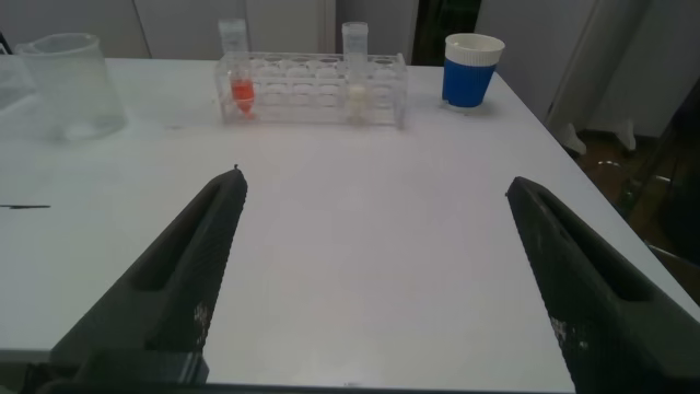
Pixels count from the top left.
Tell me the actual length of the white-and-blue paper cup at (473, 49). 10.2 centimetres
The white-and-blue paper cup at (473, 49) width? 6.3 centimetres
